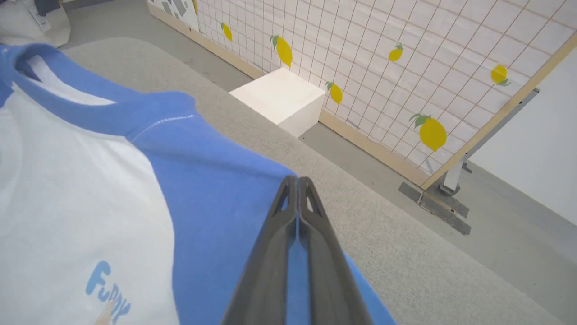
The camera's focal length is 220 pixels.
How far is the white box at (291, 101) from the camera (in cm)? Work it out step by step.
True size ≈ 27.4 cm
Opposite edges: (256, 79), (318, 119)
Size in the image = √((318 − 256)² + (119 − 79)²) = 74 px
Distance = focal length × true size ÷ size in the image = 220 × 27.4 ÷ 74 = 81.5 cm
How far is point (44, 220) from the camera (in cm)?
17.7
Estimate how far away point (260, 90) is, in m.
0.768
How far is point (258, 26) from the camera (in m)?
0.842
